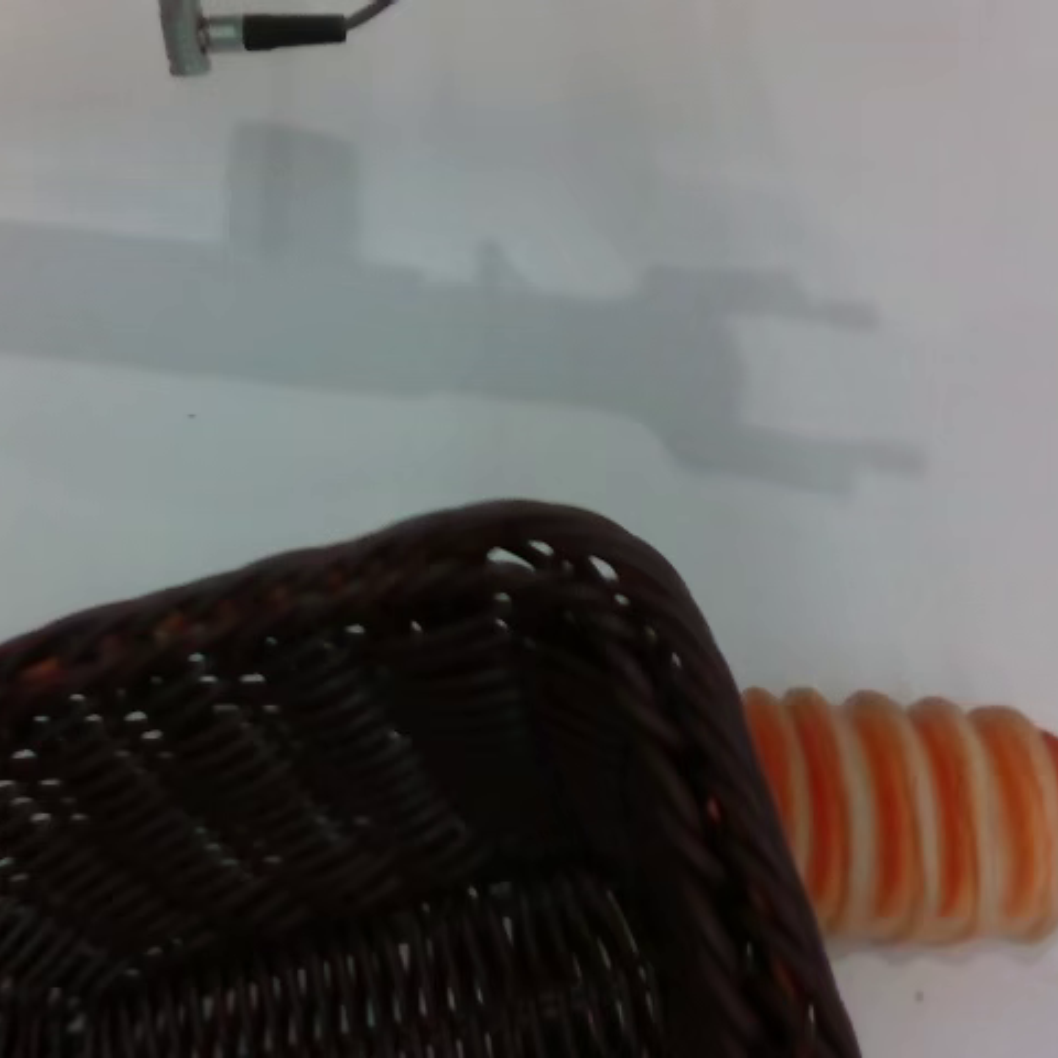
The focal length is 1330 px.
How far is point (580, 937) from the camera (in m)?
0.296
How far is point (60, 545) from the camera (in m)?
0.371
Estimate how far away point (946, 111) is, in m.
0.572
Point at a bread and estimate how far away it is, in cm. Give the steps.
Position in the image: (926, 816)
Endpoints: (921, 702), (921, 944)
Size in pixels = 944 - 702 = 242 px
True size ≈ 5.9 cm
Depth = focal length · true size / size in pixels = 1330 · 5.9 / 242 = 32.4 cm
